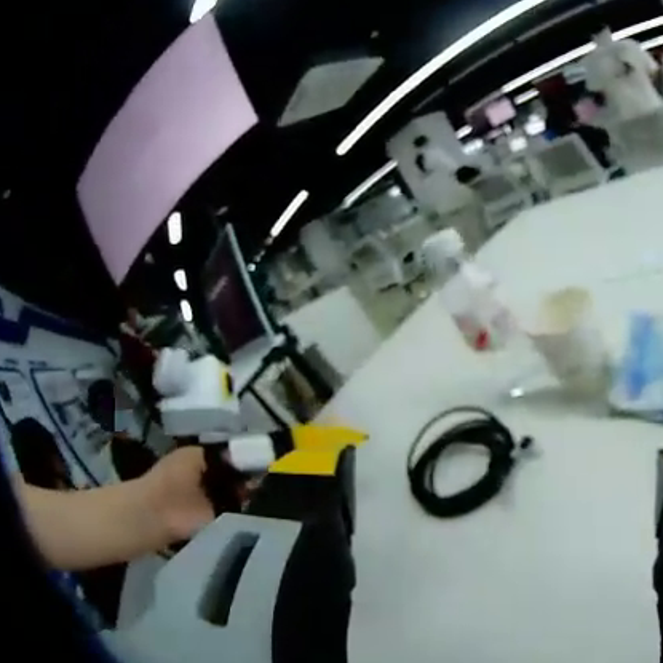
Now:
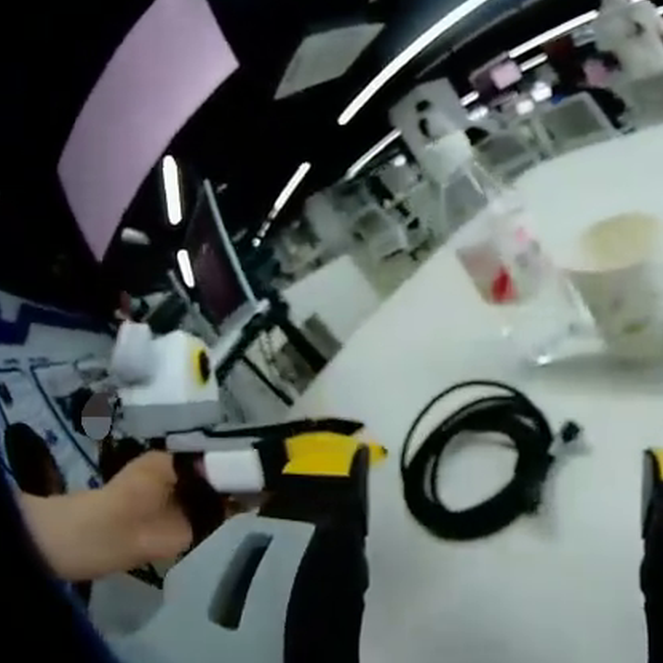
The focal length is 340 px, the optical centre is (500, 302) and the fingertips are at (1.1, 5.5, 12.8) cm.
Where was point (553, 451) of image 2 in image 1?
[513, 455]
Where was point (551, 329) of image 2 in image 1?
[521, 370]
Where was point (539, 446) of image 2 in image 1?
[504, 452]
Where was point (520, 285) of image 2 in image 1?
[494, 339]
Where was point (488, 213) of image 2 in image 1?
[469, 286]
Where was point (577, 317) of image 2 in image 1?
[540, 360]
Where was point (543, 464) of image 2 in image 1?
[506, 464]
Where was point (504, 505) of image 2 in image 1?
[479, 492]
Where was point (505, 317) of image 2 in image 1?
[486, 360]
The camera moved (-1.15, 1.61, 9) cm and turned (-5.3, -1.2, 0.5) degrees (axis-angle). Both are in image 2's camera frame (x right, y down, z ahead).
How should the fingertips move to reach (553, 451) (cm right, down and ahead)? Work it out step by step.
Match in image 1: (513, 455)
Lens distortion: too large to triangulate
Depth ≈ 17.4 cm
Right of the camera ≈ 2.9 cm
Down from the camera ≈ 8.3 cm
From the fingertips = (right, down, depth) - fingertips = (2.9, 8.3, 17.4) - (1.1, 5.5, 12.8) = (1.8, 2.8, 4.6) cm
Between the fingers? no
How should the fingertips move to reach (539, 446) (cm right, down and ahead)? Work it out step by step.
Match in image 1: (504, 452)
Lens distortion: too large to triangulate
Depth ≈ 17.8 cm
Right of the camera ≈ 2.2 cm
Down from the camera ≈ 8.1 cm
From the fingertips = (right, down, depth) - fingertips = (2.2, 8.1, 17.8) - (1.1, 5.5, 12.8) = (1.1, 2.6, 5.0) cm
Between the fingers? no
